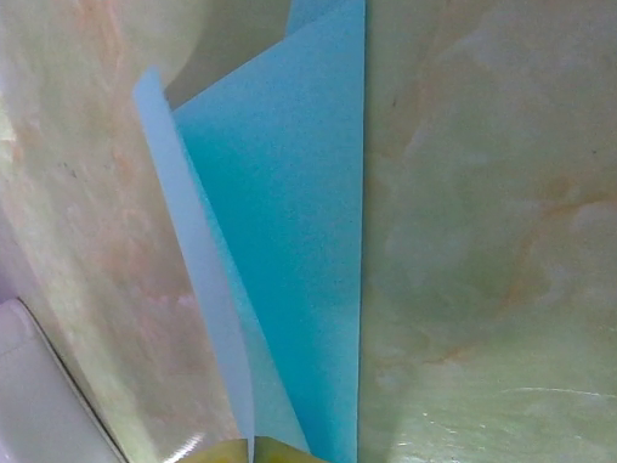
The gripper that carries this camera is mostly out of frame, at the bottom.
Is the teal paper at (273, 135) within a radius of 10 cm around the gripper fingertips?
yes

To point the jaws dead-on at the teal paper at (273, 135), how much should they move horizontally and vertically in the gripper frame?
right: 0.6 cm, then up: 5.6 cm

